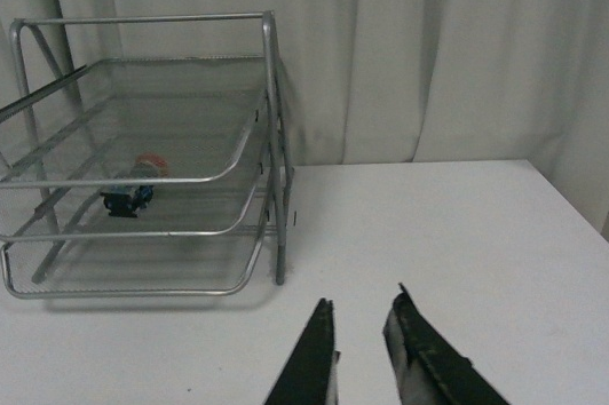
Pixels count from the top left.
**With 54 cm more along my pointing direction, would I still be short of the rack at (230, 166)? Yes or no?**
no

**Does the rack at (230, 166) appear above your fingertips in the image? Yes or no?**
yes

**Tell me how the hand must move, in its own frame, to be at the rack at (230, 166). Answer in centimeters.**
7.1 cm left, then 9.3 cm down, then 26.9 cm forward

